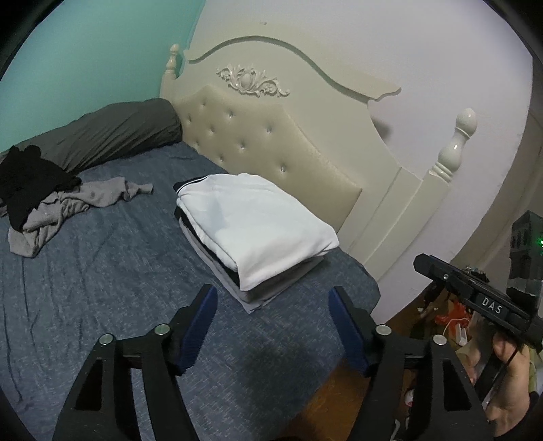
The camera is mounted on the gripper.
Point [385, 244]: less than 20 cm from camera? no
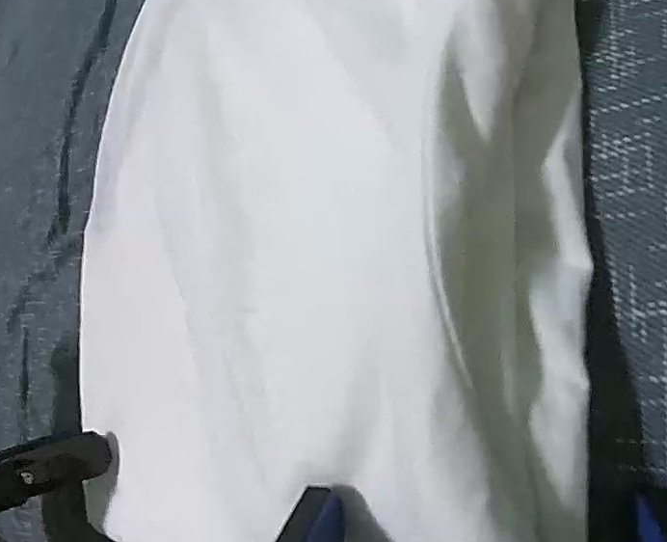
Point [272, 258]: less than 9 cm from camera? no
